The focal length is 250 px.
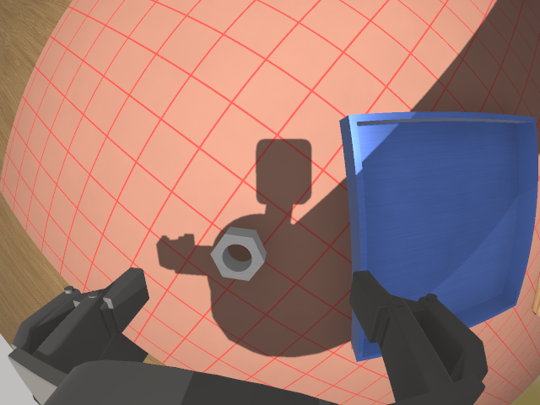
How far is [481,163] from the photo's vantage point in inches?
7.01

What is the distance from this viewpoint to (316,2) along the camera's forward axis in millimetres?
165

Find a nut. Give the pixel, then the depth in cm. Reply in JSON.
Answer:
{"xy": [234, 265], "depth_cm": 20.4}

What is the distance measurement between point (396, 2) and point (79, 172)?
14.44 inches

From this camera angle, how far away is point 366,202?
0.637 feet

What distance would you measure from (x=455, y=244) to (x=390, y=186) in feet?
0.332

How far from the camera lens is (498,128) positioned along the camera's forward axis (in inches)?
6.64

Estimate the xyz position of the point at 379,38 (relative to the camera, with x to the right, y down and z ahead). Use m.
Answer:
(0.096, -0.144, 0.168)

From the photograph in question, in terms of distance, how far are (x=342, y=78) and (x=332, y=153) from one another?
0.065m

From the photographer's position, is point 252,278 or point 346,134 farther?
point 252,278

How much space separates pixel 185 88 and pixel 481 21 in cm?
33.0

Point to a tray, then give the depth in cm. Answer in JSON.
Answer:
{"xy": [441, 207], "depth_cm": 19.0}

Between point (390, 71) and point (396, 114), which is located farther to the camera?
point (390, 71)

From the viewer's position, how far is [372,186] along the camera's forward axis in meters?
0.191

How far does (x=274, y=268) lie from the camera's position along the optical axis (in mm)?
214

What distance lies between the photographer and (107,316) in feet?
0.243

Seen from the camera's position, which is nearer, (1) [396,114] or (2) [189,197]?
(1) [396,114]

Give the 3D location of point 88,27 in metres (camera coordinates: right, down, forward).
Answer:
(-0.210, -0.202, 0.177)

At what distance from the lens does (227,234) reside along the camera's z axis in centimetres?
18.9
